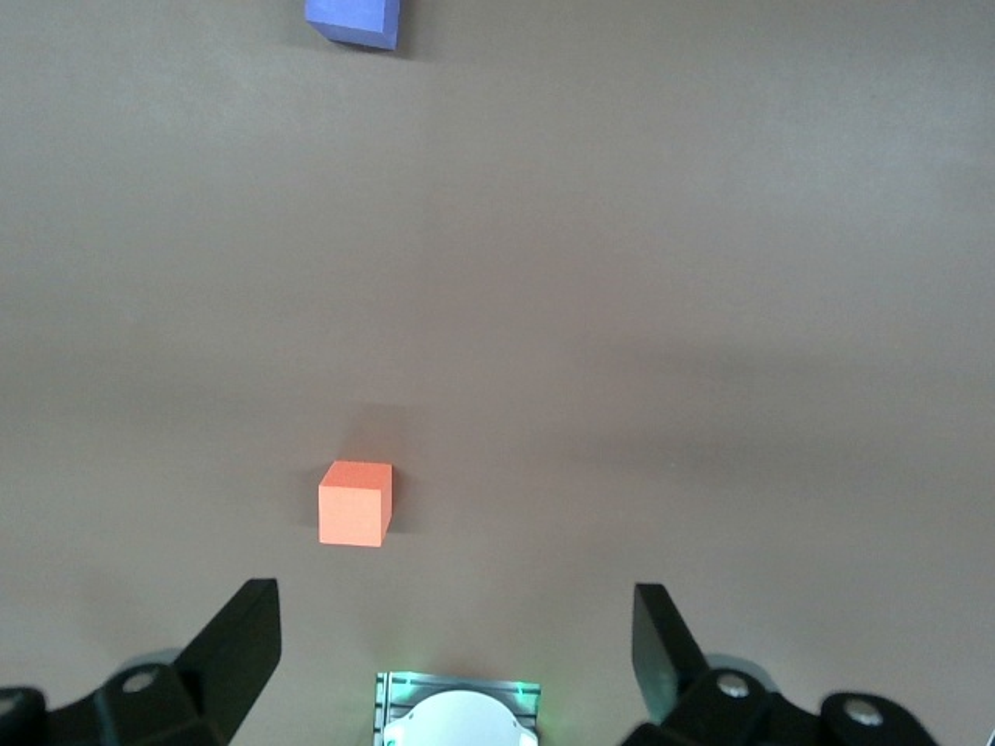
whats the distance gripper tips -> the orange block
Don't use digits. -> Forty-four centimetres.
